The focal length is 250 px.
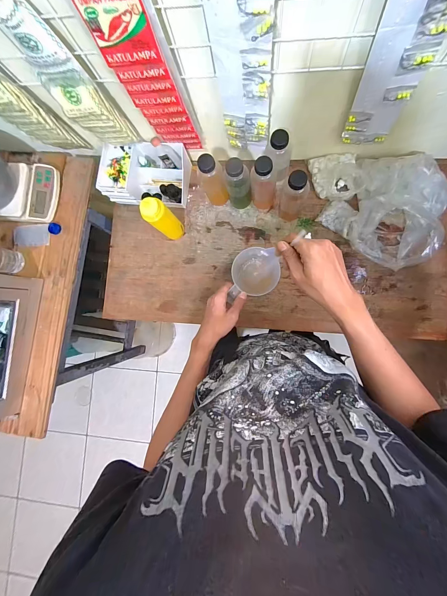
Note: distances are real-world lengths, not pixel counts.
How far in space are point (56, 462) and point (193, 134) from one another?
6.547 ft

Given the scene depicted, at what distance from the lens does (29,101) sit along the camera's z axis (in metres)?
0.530

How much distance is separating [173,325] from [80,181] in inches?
36.75

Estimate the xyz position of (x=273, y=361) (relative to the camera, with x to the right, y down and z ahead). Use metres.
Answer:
(0.075, 0.091, 0.373)

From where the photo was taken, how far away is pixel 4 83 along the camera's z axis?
48.0 centimetres

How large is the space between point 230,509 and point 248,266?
1.629 feet

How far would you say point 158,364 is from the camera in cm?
150.1

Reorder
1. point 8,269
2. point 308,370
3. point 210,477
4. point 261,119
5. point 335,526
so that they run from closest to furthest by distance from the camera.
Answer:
point 335,526 < point 210,477 < point 308,370 < point 261,119 < point 8,269

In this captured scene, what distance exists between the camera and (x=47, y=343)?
0.711m

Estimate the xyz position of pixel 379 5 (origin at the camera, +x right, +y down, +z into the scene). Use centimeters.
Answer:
(23.0, -43.0, 34.1)

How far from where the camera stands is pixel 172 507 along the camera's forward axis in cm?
21.7

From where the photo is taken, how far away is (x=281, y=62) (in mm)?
429

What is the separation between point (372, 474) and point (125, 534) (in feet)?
0.675

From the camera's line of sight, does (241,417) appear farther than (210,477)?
Yes

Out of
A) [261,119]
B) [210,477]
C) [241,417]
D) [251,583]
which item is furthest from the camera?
[261,119]

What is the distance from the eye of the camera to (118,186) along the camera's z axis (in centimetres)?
70.1

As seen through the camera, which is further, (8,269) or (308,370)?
(8,269)

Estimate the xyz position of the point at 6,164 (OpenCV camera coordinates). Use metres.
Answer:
(-0.569, -0.354, 0.678)

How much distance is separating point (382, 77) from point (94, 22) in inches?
18.64

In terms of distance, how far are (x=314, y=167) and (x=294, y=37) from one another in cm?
33.1

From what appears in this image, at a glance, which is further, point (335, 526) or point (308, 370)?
point (308, 370)

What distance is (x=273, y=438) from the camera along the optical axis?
0.849ft

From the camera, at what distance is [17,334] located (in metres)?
0.671
